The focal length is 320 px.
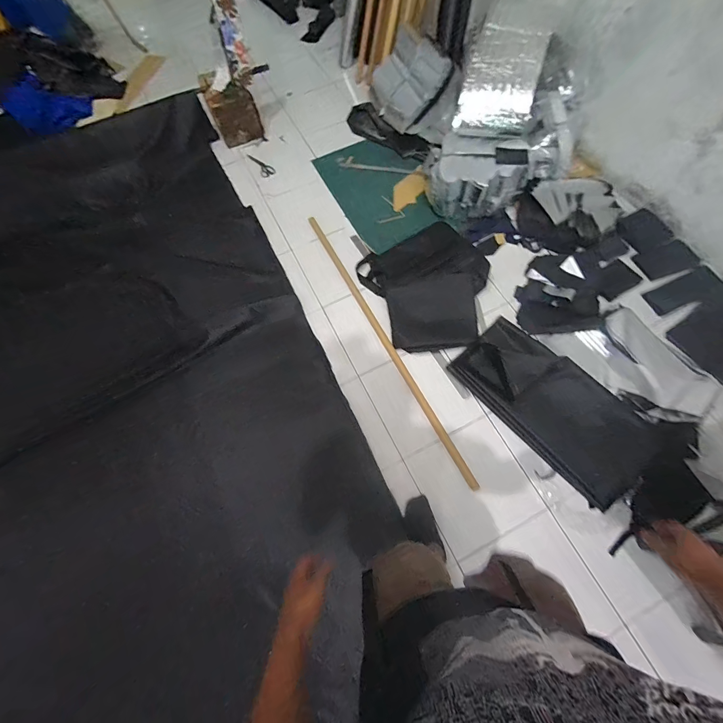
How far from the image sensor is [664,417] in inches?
50.07

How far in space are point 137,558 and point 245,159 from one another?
213.2cm

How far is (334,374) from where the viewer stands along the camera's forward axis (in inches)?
57.43

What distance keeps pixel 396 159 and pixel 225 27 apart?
103.4 centimetres

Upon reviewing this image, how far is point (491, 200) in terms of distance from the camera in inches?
62.65

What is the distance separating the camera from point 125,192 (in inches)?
74.88

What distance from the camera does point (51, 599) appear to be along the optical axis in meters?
1.236

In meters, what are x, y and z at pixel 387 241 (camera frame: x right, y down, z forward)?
(0.134, -0.608, 1.630)

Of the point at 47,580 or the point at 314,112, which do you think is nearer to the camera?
the point at 47,580

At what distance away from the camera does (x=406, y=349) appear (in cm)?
146.5

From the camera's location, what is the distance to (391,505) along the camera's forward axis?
123.2 cm

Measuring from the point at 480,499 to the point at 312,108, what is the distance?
252.1 cm

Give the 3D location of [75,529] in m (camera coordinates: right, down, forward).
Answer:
(-1.251, 0.733, 1.407)

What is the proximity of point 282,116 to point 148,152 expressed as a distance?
0.877 metres

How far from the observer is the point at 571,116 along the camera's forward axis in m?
1.671

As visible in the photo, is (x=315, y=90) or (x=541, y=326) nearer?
(x=541, y=326)

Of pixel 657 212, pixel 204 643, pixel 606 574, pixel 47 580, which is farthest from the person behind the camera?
pixel 657 212

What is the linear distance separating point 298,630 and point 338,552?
81.4 cm

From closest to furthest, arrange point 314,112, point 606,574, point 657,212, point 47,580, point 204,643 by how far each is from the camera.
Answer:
1. point 606,574
2. point 47,580
3. point 204,643
4. point 657,212
5. point 314,112

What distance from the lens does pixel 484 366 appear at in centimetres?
141.0

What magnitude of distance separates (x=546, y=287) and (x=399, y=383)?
841 millimetres

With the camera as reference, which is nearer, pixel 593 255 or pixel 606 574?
pixel 606 574

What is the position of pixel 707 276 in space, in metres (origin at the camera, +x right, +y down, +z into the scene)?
(1.606, -0.396, 1.493)
